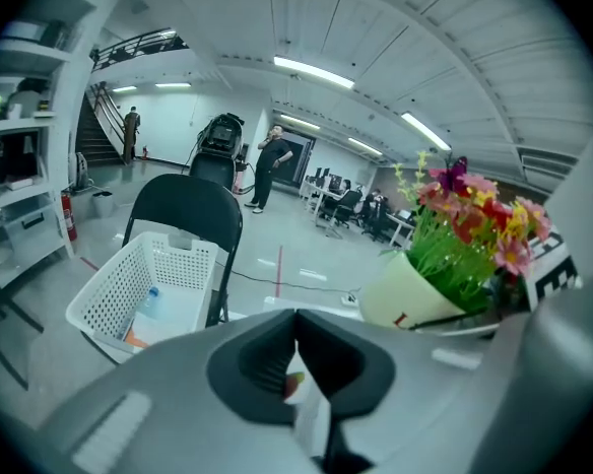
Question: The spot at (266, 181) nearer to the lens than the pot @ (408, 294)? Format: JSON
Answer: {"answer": false}

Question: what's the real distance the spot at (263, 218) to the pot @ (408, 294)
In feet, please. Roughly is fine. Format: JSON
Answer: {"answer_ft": 9}

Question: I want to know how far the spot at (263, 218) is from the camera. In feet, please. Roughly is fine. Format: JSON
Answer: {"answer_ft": 9}

